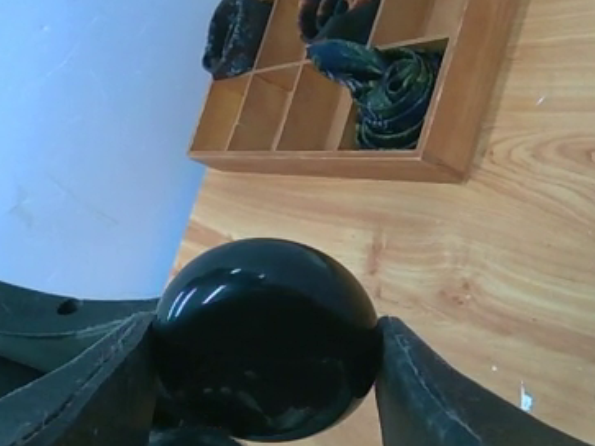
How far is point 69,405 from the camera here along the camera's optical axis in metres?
0.091

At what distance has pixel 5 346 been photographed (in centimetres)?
19.9

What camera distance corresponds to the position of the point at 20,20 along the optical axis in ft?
2.144

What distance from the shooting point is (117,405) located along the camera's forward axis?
110 mm

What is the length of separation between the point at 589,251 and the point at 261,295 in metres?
0.288

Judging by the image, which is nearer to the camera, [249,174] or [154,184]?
[249,174]

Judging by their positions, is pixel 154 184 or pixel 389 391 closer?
pixel 389 391

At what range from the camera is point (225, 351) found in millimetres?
131

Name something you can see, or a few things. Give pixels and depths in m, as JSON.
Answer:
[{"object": "charging case", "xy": [264, 338], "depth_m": 0.130}]

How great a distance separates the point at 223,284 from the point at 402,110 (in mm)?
329

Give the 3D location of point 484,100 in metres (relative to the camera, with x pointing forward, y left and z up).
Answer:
(0.444, -0.129, 0.084)

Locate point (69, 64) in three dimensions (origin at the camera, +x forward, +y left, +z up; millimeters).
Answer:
(685, 243, 168)

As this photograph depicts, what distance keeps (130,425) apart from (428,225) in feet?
1.188

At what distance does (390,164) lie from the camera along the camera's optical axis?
451mm

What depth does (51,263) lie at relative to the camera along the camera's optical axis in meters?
0.701

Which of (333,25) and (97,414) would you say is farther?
(333,25)

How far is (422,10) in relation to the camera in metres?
0.517

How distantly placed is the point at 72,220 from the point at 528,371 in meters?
0.523
